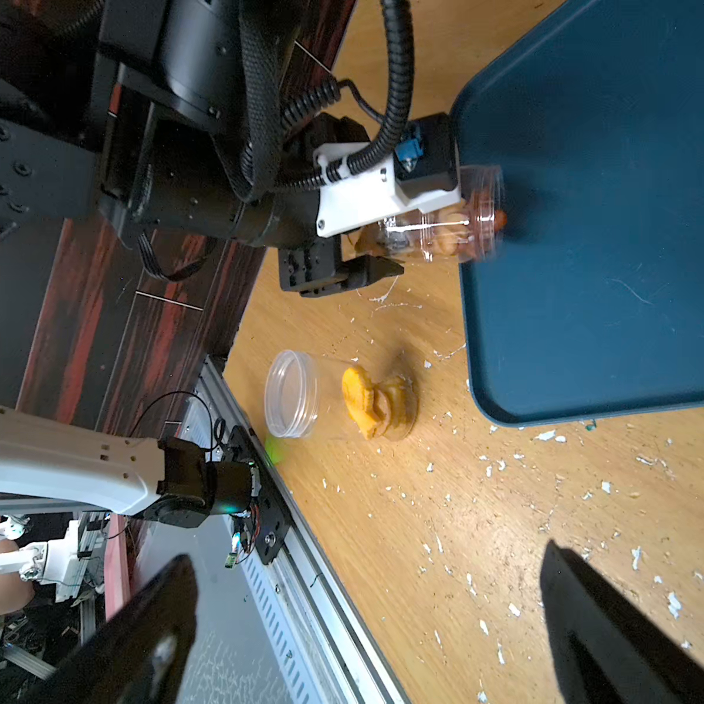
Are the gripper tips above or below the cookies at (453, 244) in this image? In the image, the gripper tips are below the cookies at (453, 244).
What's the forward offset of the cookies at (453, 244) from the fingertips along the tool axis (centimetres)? Approx. 20.4 cm.
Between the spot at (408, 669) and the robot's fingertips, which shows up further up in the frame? The robot's fingertips are further up in the frame.
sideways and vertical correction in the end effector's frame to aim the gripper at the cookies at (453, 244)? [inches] Move 2.3 in to the right and 1.1 in up.
